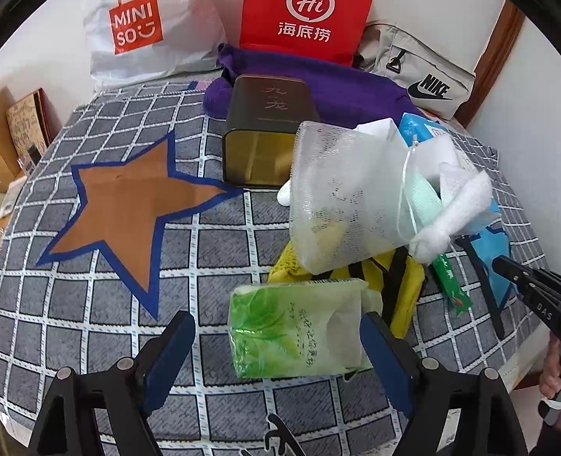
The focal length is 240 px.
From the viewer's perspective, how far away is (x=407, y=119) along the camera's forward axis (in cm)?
25.6

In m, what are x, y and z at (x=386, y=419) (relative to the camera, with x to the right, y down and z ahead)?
(0.076, 0.132, 0.116)

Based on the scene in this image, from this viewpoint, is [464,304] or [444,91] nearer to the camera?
[464,304]

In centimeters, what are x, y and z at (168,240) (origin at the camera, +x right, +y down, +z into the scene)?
(-8.4, 0.8, 16.6)

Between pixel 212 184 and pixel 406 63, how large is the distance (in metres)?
0.491

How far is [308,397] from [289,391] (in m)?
0.013

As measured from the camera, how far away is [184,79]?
12.67 inches

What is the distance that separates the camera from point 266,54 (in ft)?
1.188

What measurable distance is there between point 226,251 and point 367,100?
1.254ft

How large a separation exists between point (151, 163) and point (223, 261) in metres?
0.132

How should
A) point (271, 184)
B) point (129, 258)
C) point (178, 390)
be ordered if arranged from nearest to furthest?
point (178, 390) < point (129, 258) < point (271, 184)

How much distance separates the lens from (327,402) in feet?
0.401

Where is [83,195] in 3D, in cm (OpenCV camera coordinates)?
(-19.0, -3.7, 17.4)

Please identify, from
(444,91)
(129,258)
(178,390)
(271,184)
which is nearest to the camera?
(178,390)

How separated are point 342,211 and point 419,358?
9.4cm

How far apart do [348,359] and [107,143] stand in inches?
12.46

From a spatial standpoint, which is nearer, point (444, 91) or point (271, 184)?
point (271, 184)

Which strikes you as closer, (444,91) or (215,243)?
(215,243)

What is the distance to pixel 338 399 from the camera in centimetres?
12.4

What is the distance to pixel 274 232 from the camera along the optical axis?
0.188 metres

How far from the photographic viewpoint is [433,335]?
16.2 centimetres

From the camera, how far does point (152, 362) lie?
0.064 meters

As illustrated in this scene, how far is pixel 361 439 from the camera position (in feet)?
0.352
